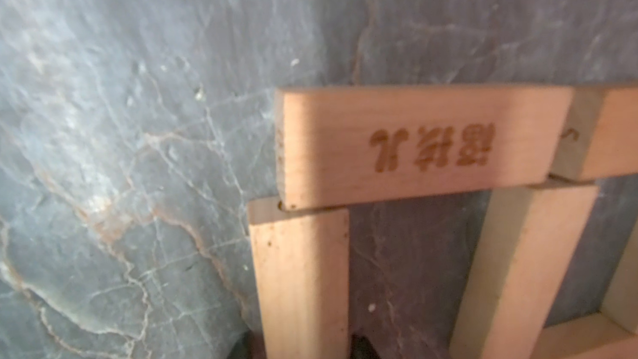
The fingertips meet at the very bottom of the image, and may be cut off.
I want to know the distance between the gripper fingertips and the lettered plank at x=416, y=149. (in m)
The gap between the jaw tips and the lettered plank at x=416, y=149 is about 0.071m.
